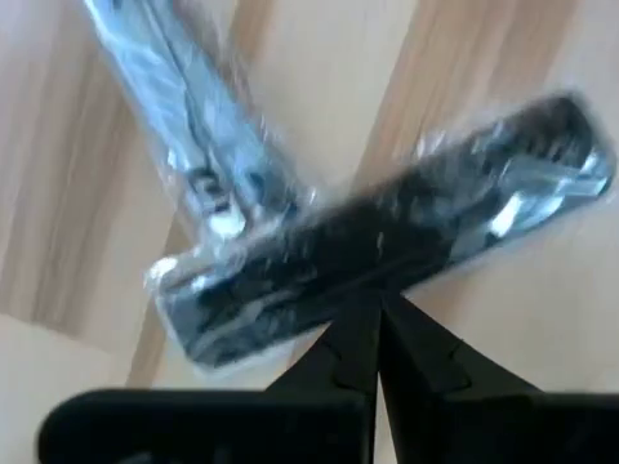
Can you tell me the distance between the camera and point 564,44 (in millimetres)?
104

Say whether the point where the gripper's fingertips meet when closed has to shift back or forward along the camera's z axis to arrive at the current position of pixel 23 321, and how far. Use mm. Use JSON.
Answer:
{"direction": "forward", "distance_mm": 25}

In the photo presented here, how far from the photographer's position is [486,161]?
0.353 feet

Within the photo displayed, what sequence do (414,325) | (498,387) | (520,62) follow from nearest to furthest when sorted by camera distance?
(498,387) → (414,325) → (520,62)

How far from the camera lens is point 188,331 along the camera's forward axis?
122 millimetres

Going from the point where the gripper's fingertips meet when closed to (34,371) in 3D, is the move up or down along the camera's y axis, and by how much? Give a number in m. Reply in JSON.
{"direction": "down", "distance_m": 0.025}

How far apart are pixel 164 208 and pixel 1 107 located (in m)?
0.053

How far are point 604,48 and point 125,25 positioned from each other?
0.414 feet

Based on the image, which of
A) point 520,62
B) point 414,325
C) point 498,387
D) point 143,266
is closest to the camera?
point 498,387

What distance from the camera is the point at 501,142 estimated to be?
107mm

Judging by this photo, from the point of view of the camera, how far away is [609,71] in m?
0.104

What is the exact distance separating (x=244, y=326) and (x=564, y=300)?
9.2cm

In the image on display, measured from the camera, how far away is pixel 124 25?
0.114m

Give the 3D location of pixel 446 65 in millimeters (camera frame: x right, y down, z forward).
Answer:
(36, -44, 108)

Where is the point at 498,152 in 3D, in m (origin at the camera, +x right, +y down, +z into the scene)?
(0.050, -0.021, 0.107)

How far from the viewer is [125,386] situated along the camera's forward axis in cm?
13.4

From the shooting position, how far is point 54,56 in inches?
4.66

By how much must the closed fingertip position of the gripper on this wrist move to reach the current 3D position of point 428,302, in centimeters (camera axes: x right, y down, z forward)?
(1.7, 0.2, 1.2)

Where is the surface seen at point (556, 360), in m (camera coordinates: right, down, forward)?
(0.074, 0.038, 0.119)

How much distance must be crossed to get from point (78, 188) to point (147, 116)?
1.17 inches

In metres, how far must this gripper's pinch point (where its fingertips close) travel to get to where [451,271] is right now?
0.025

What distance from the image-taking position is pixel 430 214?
109mm

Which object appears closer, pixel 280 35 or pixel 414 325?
pixel 414 325

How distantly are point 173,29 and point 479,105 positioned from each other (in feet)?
0.275

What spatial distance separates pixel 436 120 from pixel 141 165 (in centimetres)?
8.3

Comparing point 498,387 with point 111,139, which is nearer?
point 498,387

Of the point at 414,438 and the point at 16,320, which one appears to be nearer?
the point at 414,438
